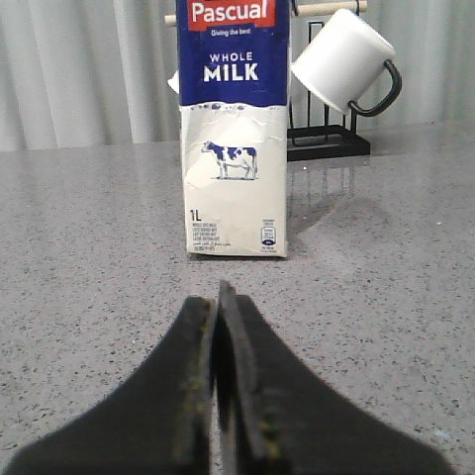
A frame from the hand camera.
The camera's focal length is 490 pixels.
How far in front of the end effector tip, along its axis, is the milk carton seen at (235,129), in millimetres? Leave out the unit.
226
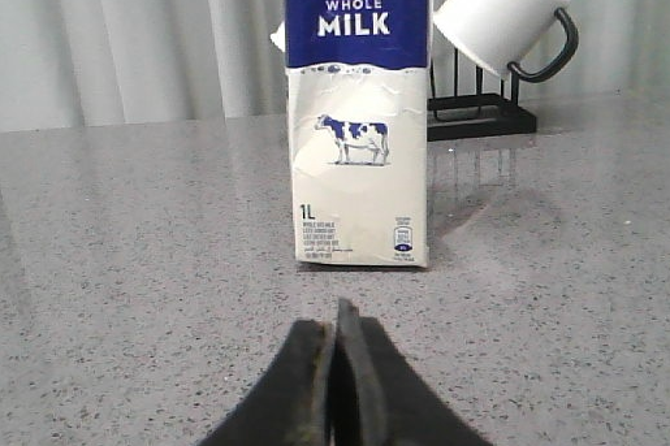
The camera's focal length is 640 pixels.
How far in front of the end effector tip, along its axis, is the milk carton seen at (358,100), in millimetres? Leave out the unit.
226
